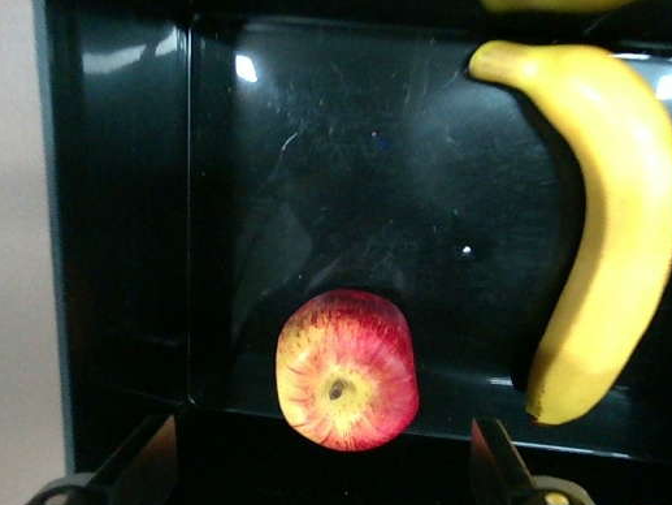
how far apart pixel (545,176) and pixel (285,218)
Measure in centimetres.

approx. 13.4 centimetres

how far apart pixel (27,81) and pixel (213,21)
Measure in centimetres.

approx. 10.8 centimetres

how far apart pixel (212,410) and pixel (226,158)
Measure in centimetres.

approx. 14.8 centimetres

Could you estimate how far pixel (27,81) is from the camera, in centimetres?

approx. 27.2 centimetres

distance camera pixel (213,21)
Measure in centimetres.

approx. 24.9 centimetres

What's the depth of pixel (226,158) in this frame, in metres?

approx. 0.264 metres

